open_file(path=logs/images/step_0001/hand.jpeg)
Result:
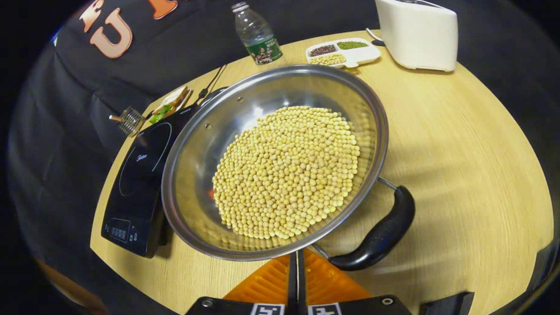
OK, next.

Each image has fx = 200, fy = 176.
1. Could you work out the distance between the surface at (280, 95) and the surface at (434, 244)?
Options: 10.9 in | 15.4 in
10.9 in
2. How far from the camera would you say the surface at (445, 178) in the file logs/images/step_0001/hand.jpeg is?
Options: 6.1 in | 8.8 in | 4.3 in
6.1 in
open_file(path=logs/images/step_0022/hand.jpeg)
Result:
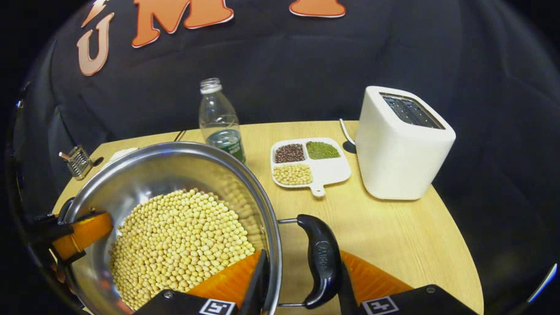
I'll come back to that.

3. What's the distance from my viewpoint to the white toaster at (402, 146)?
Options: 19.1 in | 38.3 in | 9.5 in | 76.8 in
9.5 in
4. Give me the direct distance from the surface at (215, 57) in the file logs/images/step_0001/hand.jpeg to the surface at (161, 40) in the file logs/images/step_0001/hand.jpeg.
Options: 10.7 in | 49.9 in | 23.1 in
10.7 in
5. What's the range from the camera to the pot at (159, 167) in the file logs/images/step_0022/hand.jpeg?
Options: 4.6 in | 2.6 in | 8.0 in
8.0 in
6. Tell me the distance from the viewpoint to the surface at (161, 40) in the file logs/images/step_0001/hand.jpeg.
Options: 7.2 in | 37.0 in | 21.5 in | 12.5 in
21.5 in
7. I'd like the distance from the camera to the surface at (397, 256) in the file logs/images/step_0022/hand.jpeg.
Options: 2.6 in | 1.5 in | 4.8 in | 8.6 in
8.6 in
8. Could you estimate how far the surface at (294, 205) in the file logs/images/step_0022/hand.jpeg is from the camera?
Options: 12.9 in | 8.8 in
12.9 in
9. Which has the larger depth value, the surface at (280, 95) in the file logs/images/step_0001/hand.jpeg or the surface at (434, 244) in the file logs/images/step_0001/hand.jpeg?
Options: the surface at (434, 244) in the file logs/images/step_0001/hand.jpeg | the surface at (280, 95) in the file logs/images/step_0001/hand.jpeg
the surface at (280, 95) in the file logs/images/step_0001/hand.jpeg
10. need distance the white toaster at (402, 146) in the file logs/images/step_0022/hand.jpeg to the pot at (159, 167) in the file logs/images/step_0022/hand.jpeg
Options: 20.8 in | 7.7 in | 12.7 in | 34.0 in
12.7 in
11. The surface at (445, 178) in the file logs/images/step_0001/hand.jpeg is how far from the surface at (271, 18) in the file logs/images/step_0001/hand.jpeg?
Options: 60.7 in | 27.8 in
27.8 in
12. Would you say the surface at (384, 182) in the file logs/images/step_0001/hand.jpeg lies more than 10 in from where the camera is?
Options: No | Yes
No
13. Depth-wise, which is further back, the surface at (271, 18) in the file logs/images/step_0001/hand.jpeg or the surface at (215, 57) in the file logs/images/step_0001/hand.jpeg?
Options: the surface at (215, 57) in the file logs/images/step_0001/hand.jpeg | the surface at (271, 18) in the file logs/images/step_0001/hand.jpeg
the surface at (215, 57) in the file logs/images/step_0001/hand.jpeg
